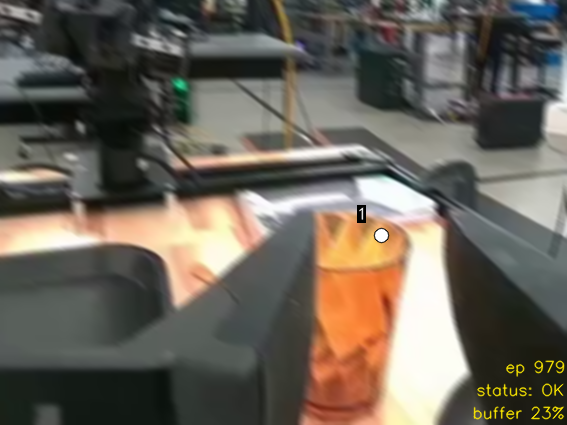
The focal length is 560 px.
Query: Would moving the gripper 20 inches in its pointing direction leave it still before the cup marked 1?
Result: no
